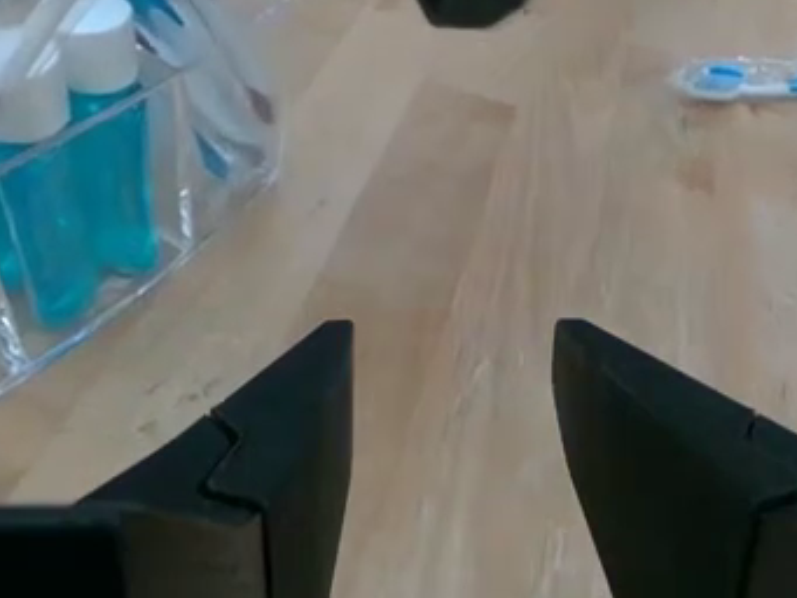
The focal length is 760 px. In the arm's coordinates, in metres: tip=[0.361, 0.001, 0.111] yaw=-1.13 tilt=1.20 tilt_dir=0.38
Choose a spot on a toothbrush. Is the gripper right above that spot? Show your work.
Toothbrush: pixel (714, 80)
Where the gripper would land: below the picture
Error right in the picture ≈ 0.176 m
Error up in the picture ≈ 0.267 m
Picture right, in the arm's axes = (cos(yaw), sin(yaw)) = (cos(-1.13), sin(-1.13)) = (0.427, -0.904)
Picture up, in the arm's axes = (-sin(yaw), cos(yaw)) = (0.904, 0.427)
Move = error right · picture right + error up · picture up = 0.176 · (0.427, -0.904) + 0.267 · (0.904, 0.427) = (0.317, -0.045) m
New position = tip + move = (0.361, 0.001) + (0.317, -0.045) = (0.678, -0.044) m
Length of the move = √(0.317² + (-0.045)²) = 0.320 m
Lined up (within 0.02 m)? 0.320 ≥ 0.02, so no
